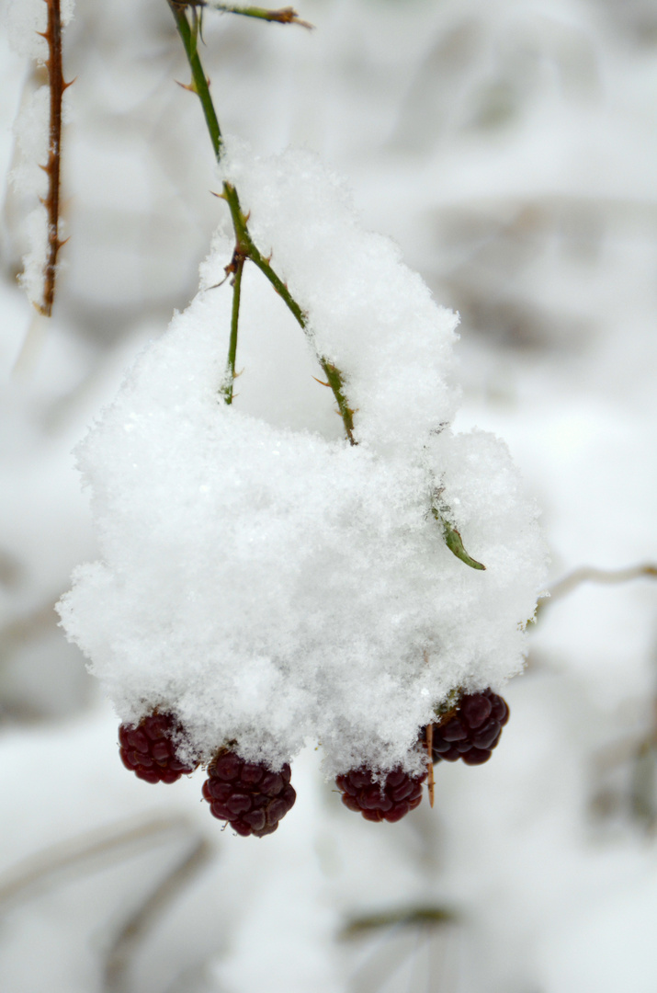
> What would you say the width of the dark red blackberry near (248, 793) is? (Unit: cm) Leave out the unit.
1.4
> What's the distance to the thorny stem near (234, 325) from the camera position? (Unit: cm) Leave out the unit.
10.8
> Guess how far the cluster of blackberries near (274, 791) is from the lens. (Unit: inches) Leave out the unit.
4.8
